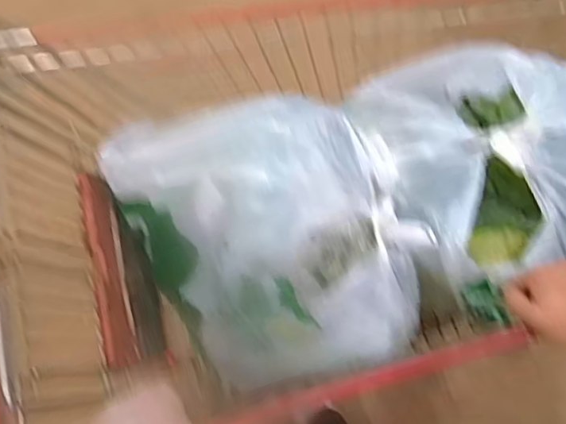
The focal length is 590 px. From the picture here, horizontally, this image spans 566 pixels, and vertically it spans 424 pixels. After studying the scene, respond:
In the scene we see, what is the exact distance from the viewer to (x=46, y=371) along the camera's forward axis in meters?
0.677

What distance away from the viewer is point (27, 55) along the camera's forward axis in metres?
0.720

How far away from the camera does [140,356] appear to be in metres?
0.782

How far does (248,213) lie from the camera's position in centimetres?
63.1

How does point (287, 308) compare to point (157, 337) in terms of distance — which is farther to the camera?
point (157, 337)

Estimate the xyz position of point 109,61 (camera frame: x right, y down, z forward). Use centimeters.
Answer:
(-21.9, -19.0, 74.9)

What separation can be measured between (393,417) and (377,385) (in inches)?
3.00

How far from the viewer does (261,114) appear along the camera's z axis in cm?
69.6

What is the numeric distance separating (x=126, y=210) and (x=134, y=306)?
132mm

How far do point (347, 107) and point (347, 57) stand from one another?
93mm

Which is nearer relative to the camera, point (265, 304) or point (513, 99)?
point (265, 304)

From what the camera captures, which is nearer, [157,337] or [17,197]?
[17,197]

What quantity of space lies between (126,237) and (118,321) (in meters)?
0.129

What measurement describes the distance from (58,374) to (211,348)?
8.70 inches

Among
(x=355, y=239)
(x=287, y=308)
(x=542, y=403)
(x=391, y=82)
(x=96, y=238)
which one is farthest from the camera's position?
(x=542, y=403)

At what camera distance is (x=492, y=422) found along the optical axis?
1.299 metres

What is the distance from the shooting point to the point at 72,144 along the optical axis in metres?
0.806

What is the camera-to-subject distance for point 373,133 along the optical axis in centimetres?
85.5

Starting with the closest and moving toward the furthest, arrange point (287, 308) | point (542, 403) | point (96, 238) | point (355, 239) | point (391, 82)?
1. point (287, 308)
2. point (355, 239)
3. point (96, 238)
4. point (391, 82)
5. point (542, 403)

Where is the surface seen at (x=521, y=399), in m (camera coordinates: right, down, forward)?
(0.516, 0.406, 1.271)

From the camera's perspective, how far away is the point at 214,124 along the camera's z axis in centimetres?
69.1

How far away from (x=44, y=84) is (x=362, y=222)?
0.464 m

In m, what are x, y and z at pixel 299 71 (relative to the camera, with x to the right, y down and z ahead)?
(0.023, -0.200, 0.836)
